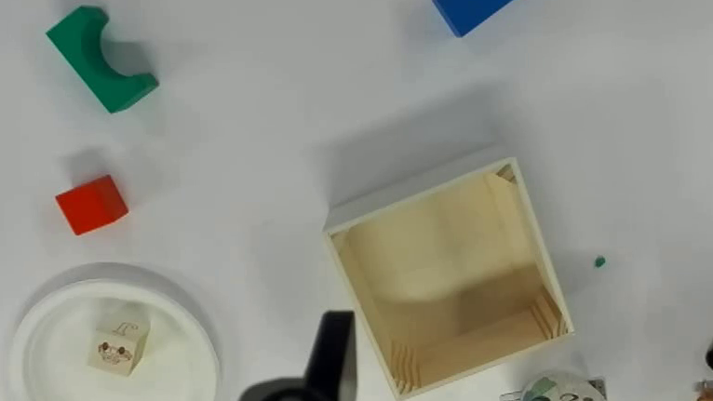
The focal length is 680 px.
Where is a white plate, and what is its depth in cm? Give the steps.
Pixel: (79, 400)
Opposite edges: (14, 399), (201, 324)
Size in the image = sqrt((201 - 14)^2 + (399 - 324)^2) = 201 px
True size ≈ 15.9 cm
Distance from the camera = focal length * true size / size in the image = 680 * 15.9 / 201 = 53.8 cm
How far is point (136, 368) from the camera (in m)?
0.53
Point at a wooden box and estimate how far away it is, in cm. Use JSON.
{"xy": [435, 242], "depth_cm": 50.1}
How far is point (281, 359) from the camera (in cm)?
53.1
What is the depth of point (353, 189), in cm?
49.1
